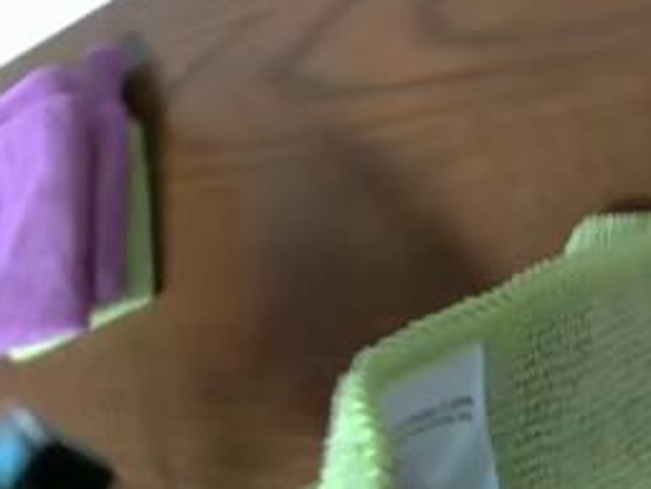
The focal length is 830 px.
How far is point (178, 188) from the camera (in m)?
0.493
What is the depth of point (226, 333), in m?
0.454
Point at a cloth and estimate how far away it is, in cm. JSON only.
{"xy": [26, 163], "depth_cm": 47.8}
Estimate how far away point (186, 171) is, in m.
0.491
